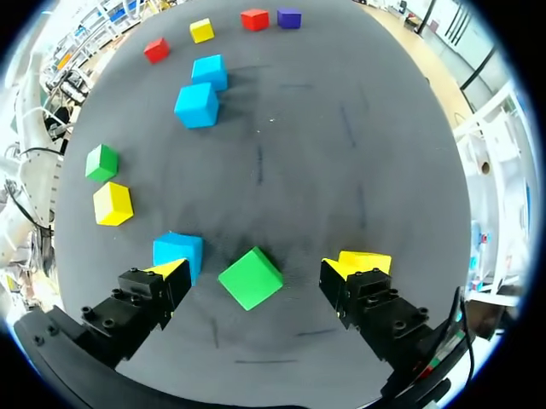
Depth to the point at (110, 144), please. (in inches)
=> 6.5
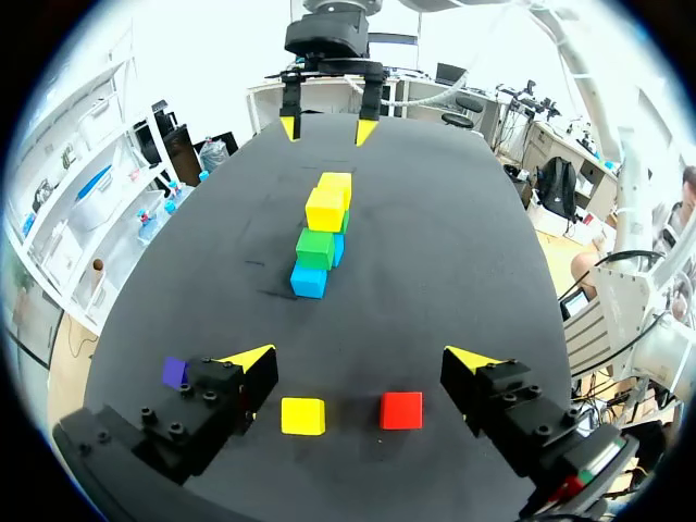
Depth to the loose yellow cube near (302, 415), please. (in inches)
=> 5.6
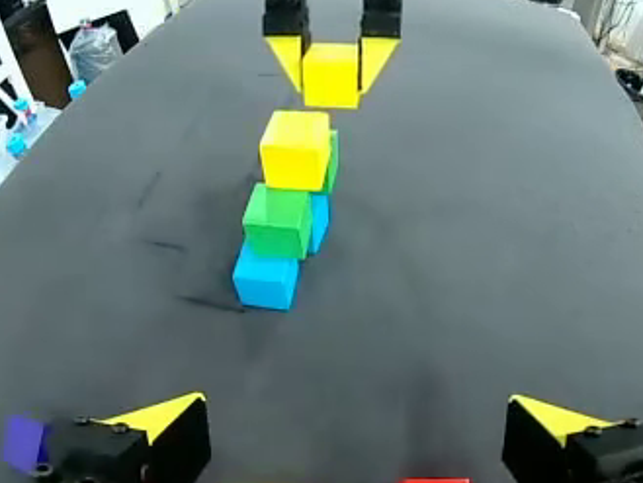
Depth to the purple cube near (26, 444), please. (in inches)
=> 6.3
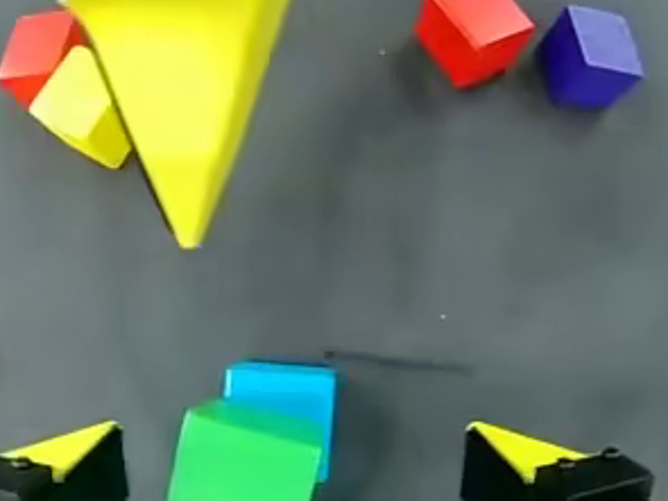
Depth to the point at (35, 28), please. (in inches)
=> 5.7
